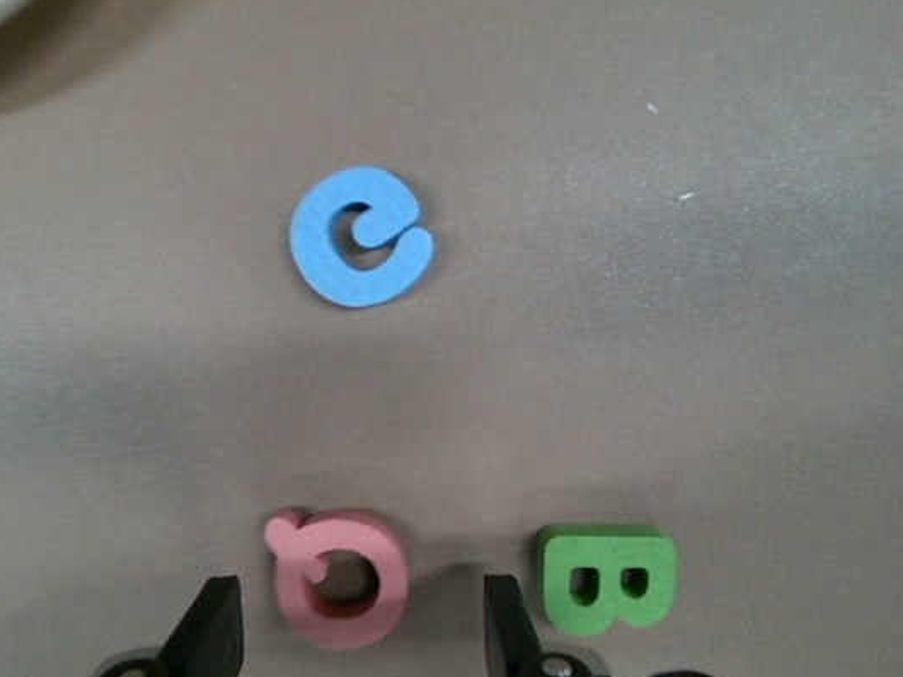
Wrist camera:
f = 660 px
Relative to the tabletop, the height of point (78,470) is 0.0 centimetres.
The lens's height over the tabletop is 16.1 centimetres.
